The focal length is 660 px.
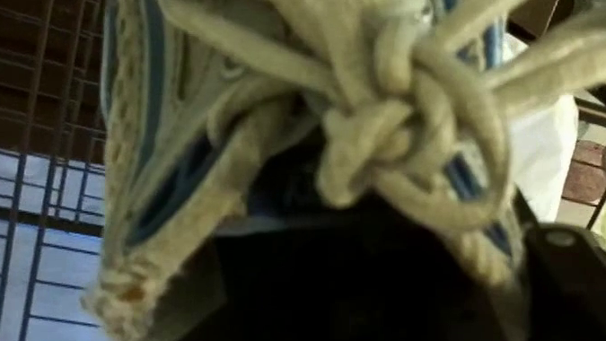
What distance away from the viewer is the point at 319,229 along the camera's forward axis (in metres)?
0.118

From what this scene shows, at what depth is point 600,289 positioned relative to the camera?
102 millimetres

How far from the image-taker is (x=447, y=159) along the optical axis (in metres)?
0.094

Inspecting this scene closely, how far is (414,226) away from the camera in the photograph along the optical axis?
117mm

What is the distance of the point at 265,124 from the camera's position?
0.354 ft

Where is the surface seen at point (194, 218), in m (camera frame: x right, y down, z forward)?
(-0.018, 0.008, 0.111)

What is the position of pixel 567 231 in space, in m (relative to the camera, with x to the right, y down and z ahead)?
(0.053, 0.012, 0.129)

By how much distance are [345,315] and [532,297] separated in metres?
0.038

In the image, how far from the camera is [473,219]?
9.9cm

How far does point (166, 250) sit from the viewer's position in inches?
4.45

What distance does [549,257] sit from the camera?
0.120 m

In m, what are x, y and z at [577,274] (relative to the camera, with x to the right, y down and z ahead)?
(0.048, 0.018, 0.114)

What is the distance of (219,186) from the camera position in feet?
0.359
